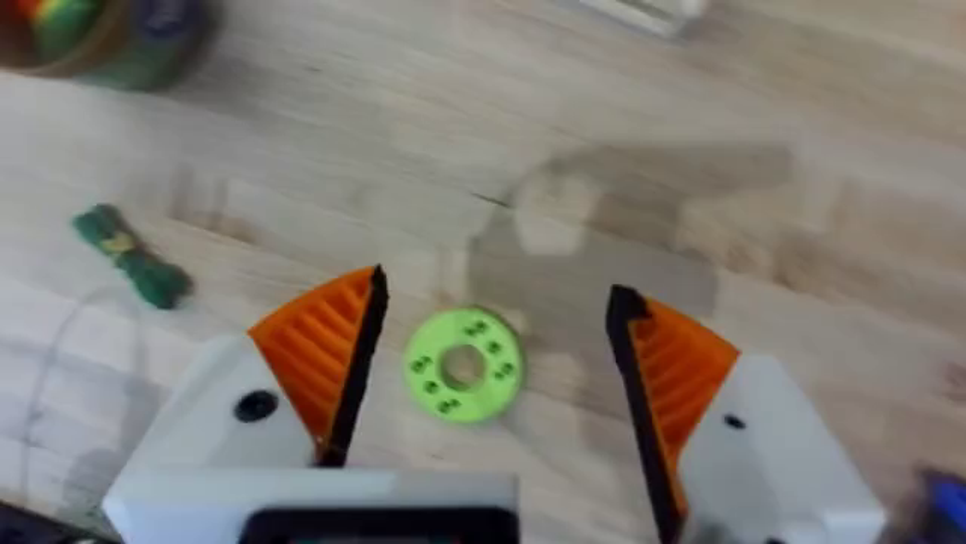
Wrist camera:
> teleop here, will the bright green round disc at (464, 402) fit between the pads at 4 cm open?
No
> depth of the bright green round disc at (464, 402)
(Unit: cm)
41.8 cm
